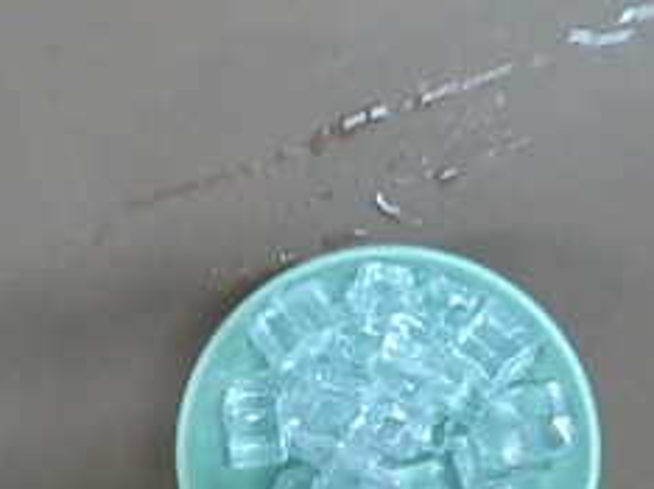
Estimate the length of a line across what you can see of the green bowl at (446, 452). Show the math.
True size: about 13.3 cm
Endpoints: (177, 452), (599, 452)
Size in the image = 599 - 177 = 422 px
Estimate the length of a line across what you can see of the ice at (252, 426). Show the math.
True size: about 3.0 cm
Endpoints: (247, 379), (258, 468)
Size in the image = sqrt((258 - 247)^2 + (468 - 379)^2) = 90 px
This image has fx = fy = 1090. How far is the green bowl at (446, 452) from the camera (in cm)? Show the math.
Depth = focal length * true size / size in the image = 1090 * 13.3 / 422 = 34.4 cm
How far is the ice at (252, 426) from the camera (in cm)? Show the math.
Depth = focal length * true size / size in the image = 1090 * 3.0 / 90 = 36.3 cm
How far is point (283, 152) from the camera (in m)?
0.38
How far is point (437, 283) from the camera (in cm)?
35.6
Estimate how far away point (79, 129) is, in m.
0.38
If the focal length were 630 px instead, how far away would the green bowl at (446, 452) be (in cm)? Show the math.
Depth = focal length * true size / size in the image = 630 * 13.3 / 422 = 19.9 cm
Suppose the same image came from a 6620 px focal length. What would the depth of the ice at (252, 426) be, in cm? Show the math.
Depth = focal length * true size / size in the image = 6620 * 3.0 / 90 = 220.7 cm
